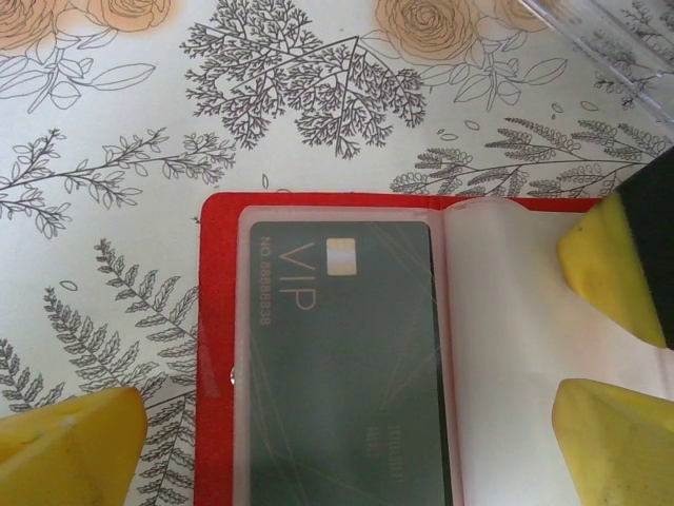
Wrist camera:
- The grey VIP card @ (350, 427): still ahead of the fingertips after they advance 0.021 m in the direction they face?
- no
